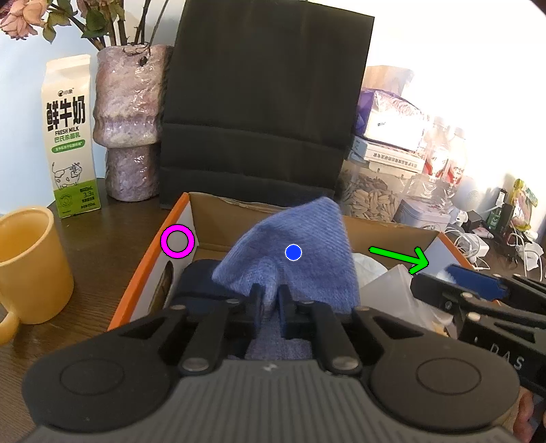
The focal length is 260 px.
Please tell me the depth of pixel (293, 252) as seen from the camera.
0.148 m
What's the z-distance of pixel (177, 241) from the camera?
0.223 m
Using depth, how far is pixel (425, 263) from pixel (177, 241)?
0.311 m
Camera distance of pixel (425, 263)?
0.302 m
